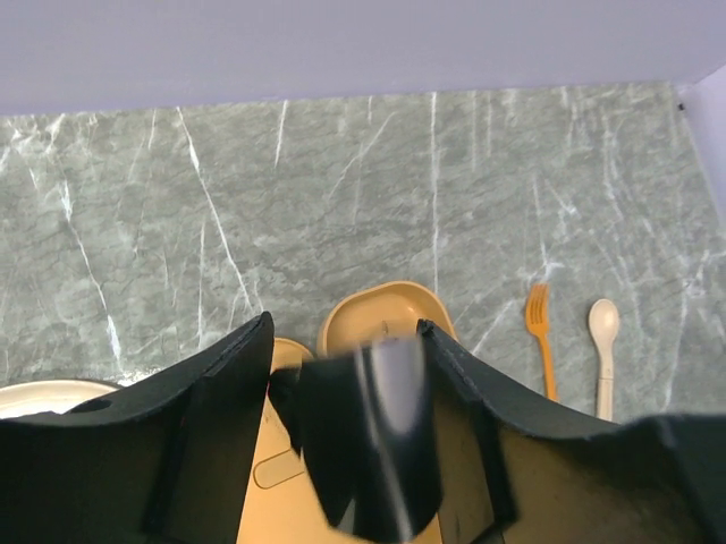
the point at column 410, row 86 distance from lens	43.0 centimeters.
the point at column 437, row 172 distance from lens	42.3 centimeters.
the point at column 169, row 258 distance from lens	34.3 centimeters.
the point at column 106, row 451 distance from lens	5.5 centimeters.
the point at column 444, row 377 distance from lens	10.2 centimeters.
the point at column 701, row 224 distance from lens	50.2 centimeters.
